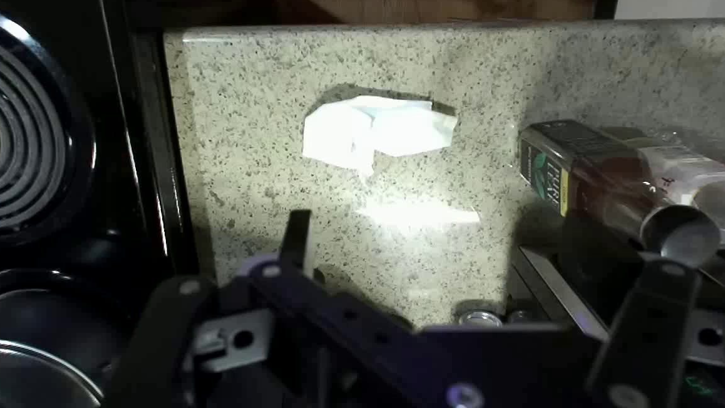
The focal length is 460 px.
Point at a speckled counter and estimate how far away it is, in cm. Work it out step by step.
Pixel: (251, 177)
Edges: (458, 24), (462, 299)
Size in the image = √((462 - 458)² + (299 - 24)²) = 275 px
Actual size ≈ 30.8 cm
Depth = focal length × actual size / size in the image = 460 × 30.8 / 275 = 51.5 cm
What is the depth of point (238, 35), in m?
0.444
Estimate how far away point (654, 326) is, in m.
0.088
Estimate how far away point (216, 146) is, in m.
0.479
